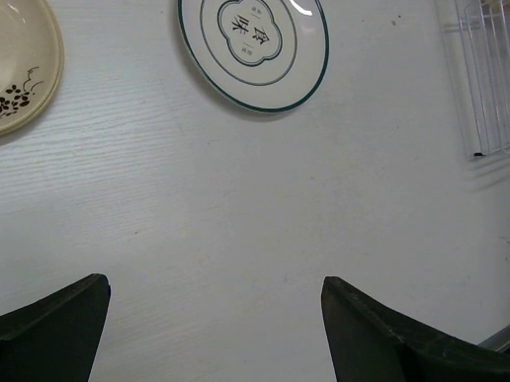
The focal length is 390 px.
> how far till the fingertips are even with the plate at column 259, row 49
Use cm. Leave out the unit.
34.0
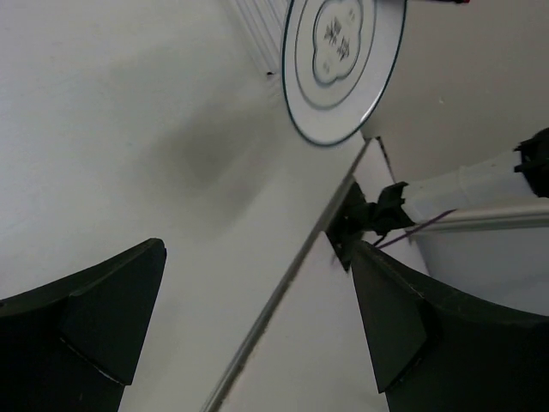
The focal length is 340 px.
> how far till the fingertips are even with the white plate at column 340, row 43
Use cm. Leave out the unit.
21.8
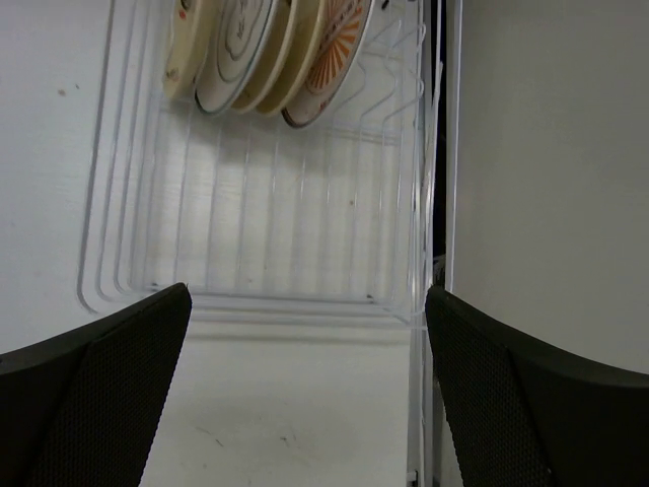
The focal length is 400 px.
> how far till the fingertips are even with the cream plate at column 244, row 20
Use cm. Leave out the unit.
28.9
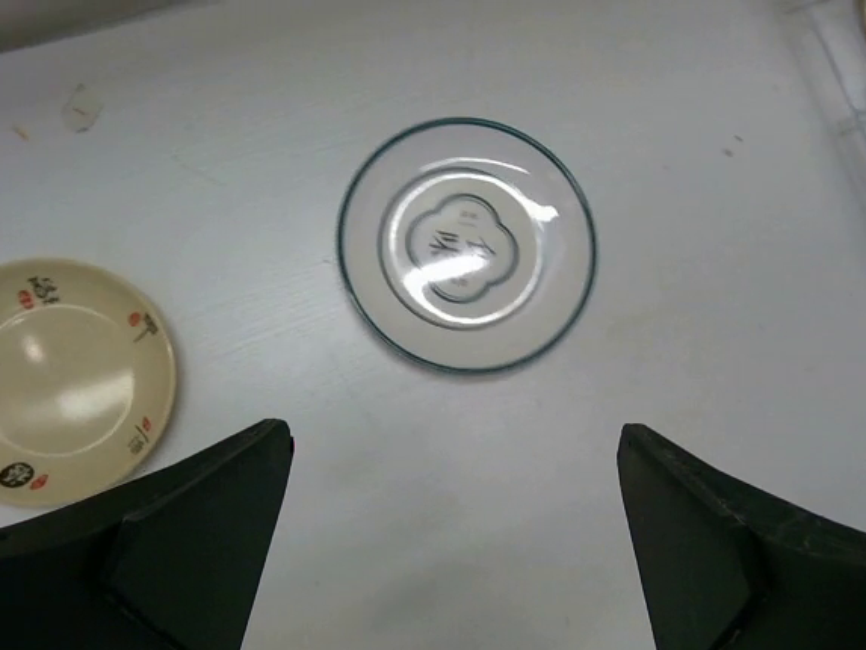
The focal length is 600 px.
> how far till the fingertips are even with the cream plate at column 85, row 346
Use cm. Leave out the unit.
16.6
